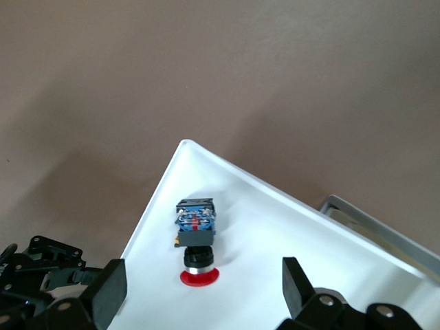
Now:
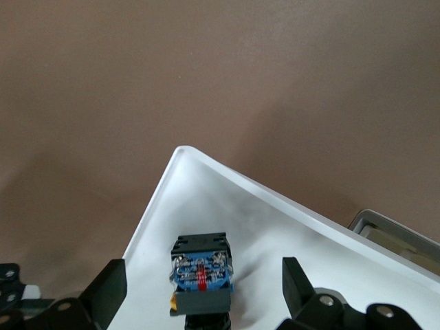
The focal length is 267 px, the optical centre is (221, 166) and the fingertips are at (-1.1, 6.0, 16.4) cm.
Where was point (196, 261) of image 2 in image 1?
[192, 212]
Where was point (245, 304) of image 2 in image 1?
[225, 248]
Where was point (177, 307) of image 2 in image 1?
[179, 242]
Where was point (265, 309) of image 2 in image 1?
[238, 254]
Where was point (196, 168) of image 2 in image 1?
[194, 155]
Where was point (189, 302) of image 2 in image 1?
[186, 238]
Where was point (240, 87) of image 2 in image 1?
[234, 96]
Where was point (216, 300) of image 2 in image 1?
[204, 237]
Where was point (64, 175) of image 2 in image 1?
[95, 164]
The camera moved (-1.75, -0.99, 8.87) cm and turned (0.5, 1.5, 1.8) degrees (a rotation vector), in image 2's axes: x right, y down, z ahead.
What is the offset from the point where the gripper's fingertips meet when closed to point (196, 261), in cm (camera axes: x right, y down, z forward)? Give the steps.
Match in image 1: (192, 212)
Lens distortion: small
Corrected for the turn = (192, 212) rotated by (-0.5, -1.5, -1.8) degrees = (186, 216)
Shift in y = 216 - 261 = -45 px
Pixels from centre = 216 - 166 = 50 px
Depth = (focal length × move down - pixels from centre × move ahead) / shift = (267 × (-0.99) - 50 × 8.87) / (-45) = (-264.33 - 443.5) / (-45) = -707.83 / (-45) = 15.7 cm
Right of the camera = (x - centre x) × depth / focal length = (196 - 221) × 15.7 / 267 = -1.5 cm
Down from the camera = (y - centre y) × depth / focal length = (261 - 166) × 15.7 / 267 = 5.6 cm
From the fingertips = (right, down, depth) - fingertips = (-1.5, 5.6, 15.7) - (-1.1, 6.0, 16.4) = (-0.4, -0.4, -0.7) cm
Would closing now pinch that exact spot? yes
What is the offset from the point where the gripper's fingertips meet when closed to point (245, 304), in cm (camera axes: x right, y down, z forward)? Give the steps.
Match in image 1: (225, 248)
Lens distortion: small
Corrected for the turn = (225, 248) rotated by (-0.5, -1.5, -1.8) degrees = (221, 250)
Shift in y = 250 - 304 = -54 px
Pixels from centre = 250 - 166 = 84 px
Depth = (focal length × move down - pixels from centre × move ahead) / shift = (267 × (-0.99) - 84 × 8.87) / (-54) = (-264.33 - 745.08) / (-54) = -1009.41 / (-54) = 18.7 cm
Right of the camera = (x - centre x) × depth / focal length = (245 - 221) × 18.7 / 267 = 1.7 cm
Down from the camera = (y - centre y) × depth / focal length = (304 - 166) × 18.7 / 267 = 9.7 cm
From the fingertips = (right, down, depth) - fingertips = (1.7, 9.7, 18.7) - (-1.1, 6.0, 16.4) = (2.8, 3.7, 2.3) cm
Would closing now pinch that exact spot? no
